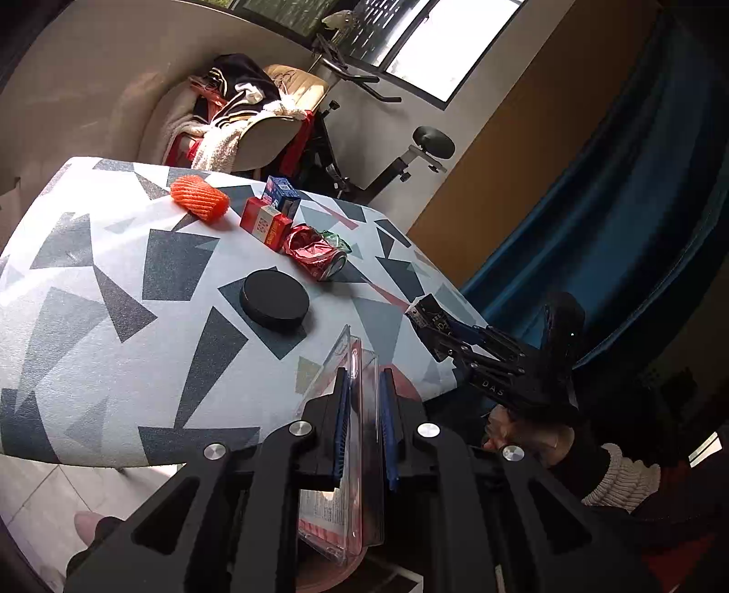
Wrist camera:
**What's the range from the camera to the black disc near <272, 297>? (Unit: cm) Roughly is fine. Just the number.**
34

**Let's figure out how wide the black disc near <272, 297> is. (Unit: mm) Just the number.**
90

